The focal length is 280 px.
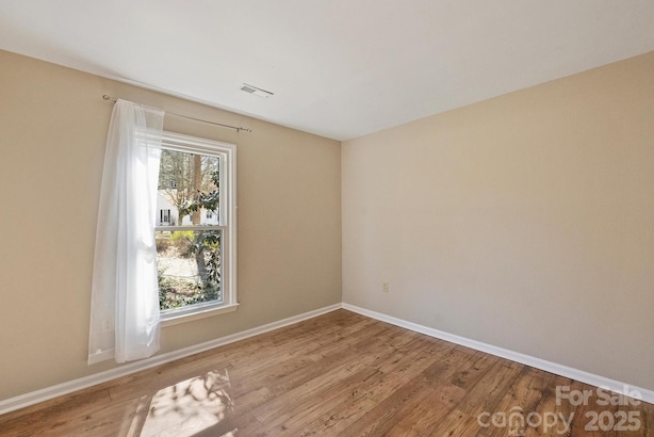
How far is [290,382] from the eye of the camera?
7.45 feet

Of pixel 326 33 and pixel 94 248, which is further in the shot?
pixel 94 248

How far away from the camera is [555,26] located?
5.77 feet

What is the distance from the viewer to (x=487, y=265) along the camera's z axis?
9.12 feet

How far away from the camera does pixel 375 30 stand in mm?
1775

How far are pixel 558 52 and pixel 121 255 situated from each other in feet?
12.1

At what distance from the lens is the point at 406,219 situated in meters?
3.46

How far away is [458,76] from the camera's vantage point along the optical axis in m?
2.34

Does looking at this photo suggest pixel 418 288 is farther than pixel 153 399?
Yes

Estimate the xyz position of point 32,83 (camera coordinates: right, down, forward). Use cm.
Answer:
(-216, -99, 201)

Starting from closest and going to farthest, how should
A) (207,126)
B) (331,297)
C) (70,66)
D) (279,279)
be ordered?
(70,66) → (207,126) → (279,279) → (331,297)

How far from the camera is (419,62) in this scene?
2140mm

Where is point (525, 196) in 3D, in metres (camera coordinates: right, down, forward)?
(1.82, -0.20, 2.54)

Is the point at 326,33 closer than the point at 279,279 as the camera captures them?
Yes

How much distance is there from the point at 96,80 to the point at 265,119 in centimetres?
156

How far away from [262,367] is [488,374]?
198 cm

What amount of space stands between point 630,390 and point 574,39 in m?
2.54

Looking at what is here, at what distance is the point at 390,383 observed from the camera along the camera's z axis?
2.25 metres

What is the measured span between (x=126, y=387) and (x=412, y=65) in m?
3.44

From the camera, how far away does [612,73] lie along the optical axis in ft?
7.07

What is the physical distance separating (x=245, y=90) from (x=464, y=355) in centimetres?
329

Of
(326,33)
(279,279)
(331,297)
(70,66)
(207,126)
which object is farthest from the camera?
(331,297)

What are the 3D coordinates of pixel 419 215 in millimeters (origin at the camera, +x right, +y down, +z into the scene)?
(1109, -29, 3332)
